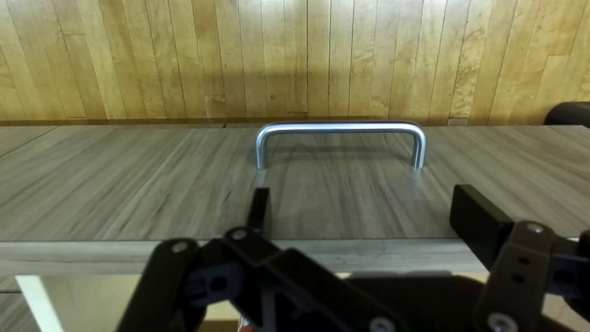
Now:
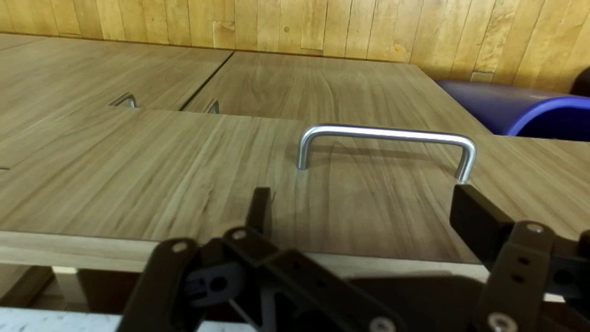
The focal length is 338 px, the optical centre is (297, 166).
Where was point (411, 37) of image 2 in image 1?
[387, 93]
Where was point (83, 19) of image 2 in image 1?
[87, 104]
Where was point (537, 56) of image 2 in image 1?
[506, 100]
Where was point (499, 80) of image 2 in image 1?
[475, 124]
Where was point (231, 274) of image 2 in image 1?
on the gripper
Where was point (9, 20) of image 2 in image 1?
[22, 109]
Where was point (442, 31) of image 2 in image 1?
[415, 86]
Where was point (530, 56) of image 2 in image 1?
[500, 101]
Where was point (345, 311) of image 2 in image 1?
on the gripper
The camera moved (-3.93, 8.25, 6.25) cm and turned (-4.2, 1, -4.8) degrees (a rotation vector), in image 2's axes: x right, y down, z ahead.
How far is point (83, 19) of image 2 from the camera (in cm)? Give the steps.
Match in image 1: (87, 104)
Lens distortion: small
Without the rotation = (87, 104) rotated by (4.2, -1, 4.8) degrees = (82, 59)
Disparity in y = 59 - 19 = 40 px
Pixels from centre = 59 - 166 = -107 px
Depth = (focal length * move down - pixels from centre * move ahead) / disparity = (338 * 8.25 - (-107) * 6.25) / 40 = (2788.5 - (-668.75)) / 40 = 3457.25 / 40 = 86.4 cm
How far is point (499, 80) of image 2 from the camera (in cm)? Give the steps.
Match in image 1: (475, 124)
Lens distortion: small
Without the rotation = (475, 124) rotated by (4.2, -1, 4.8) degrees = (473, 114)
Disparity in y = 114 - 80 = 34 px
Pixels from centre = 114 - 166 = -52 px
Depth = (focal length * move down - pixels from centre * move ahead) / disparity = (338 * 8.25 - (-52) * 6.25) / 34 = (2788.5 - (-325)) / 34 = 3113.5 / 34 = 91.6 cm
